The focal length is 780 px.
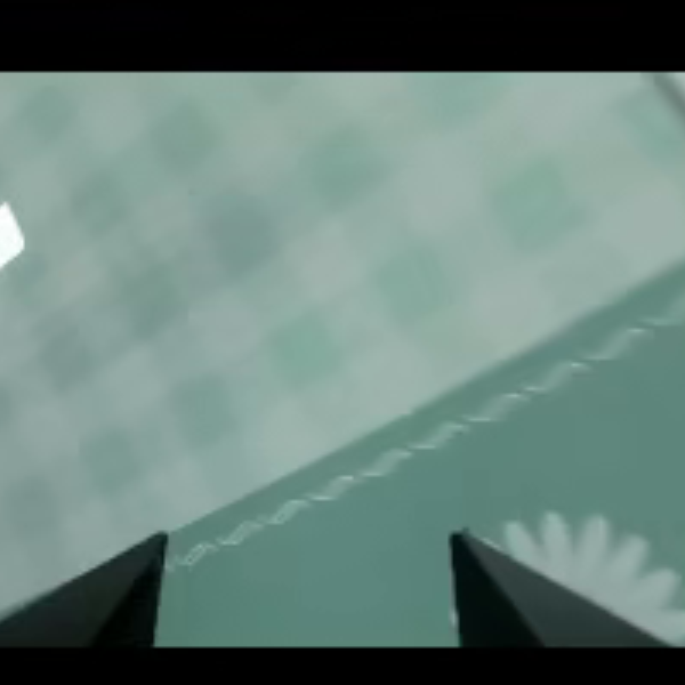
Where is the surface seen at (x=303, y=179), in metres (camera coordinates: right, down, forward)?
(-0.025, -0.100, 0.494)

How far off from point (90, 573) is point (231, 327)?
33.8 cm

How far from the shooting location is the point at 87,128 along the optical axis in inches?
21.93

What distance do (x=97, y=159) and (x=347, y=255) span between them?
204mm

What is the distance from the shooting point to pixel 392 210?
0.470 metres

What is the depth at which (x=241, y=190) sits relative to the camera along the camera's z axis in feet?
1.666

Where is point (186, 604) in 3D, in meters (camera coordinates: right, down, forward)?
(-0.096, 0.162, 0.471)

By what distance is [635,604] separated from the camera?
0.379 m

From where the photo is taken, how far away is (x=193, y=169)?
522mm

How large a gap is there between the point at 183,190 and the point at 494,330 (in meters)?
0.227

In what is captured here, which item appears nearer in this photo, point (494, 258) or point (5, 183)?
point (494, 258)

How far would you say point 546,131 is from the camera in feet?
1.472

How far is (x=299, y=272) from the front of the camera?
0.483 metres

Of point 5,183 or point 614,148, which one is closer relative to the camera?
point 614,148

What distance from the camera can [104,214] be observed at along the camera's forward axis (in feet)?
1.771

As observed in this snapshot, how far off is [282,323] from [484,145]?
0.155 m

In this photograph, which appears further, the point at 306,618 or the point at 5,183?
the point at 5,183

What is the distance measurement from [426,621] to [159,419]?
0.688 feet

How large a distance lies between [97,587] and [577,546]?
301 mm

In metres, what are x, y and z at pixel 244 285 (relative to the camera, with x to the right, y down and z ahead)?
(-0.061, -0.035, 0.495)

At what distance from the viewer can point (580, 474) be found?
40.3 cm
